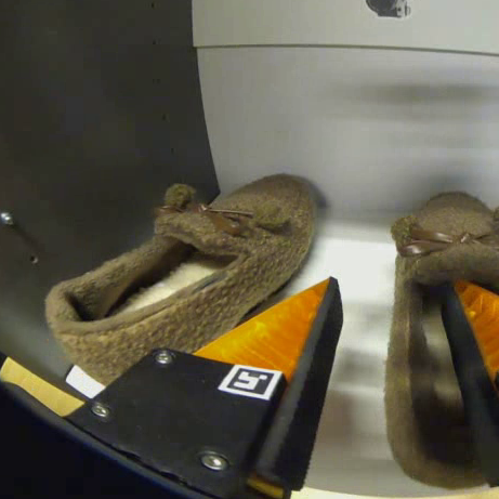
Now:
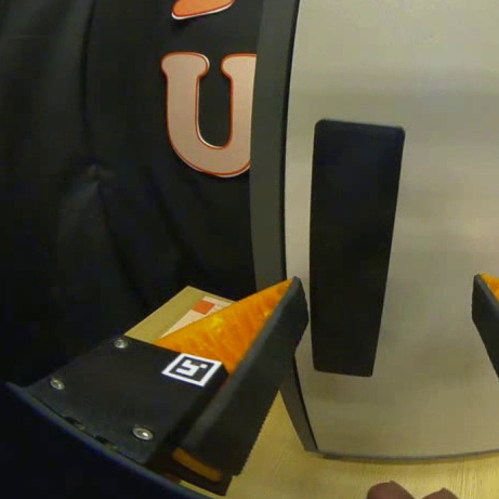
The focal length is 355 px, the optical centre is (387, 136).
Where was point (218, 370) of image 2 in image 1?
on the gripper
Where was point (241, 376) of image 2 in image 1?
on the gripper
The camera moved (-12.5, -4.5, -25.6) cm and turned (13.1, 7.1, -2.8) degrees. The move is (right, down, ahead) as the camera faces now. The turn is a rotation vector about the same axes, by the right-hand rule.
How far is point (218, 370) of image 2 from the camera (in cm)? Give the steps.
Match in image 1: it moves with the camera, so can't triangulate
Depth by eye ≈ 6.5 cm
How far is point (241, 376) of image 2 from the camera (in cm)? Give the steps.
Match in image 1: it moves with the camera, so can't triangulate
Depth by eye ≈ 7.0 cm
